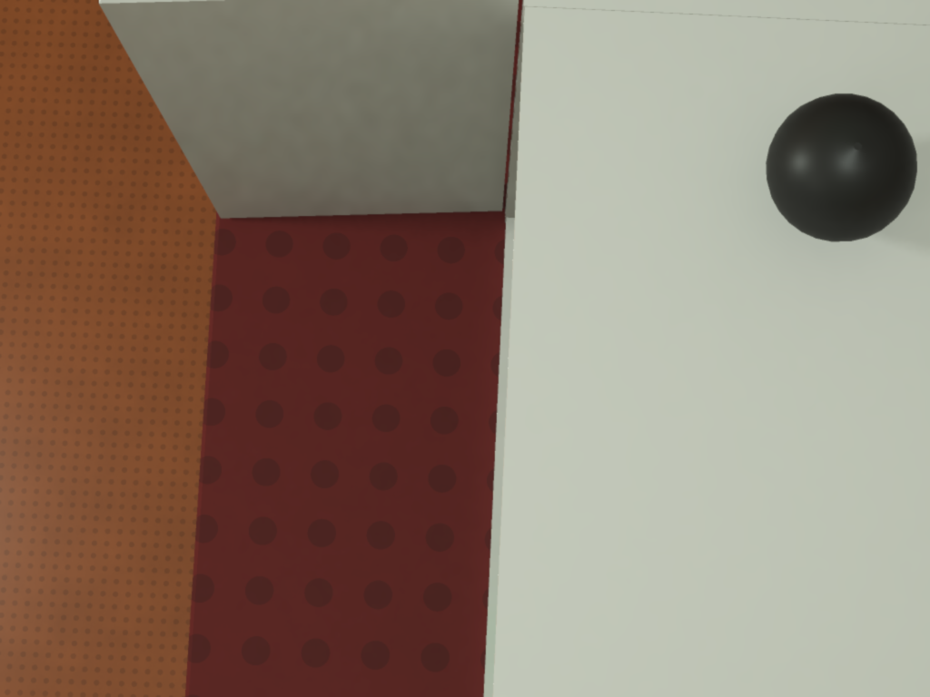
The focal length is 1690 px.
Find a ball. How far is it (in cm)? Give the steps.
Location: (841, 167)
Endpoints: (766, 167), (916, 167)
Size in pixels = 916 - 766 = 150 px
True size ≈ 4.2 cm
Depth = focal length · true size / size in pixels = 1690 · 4.2 / 150 = 47.3 cm
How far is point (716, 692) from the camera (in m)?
0.48
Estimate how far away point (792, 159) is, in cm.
47.7
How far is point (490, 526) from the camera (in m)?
0.76
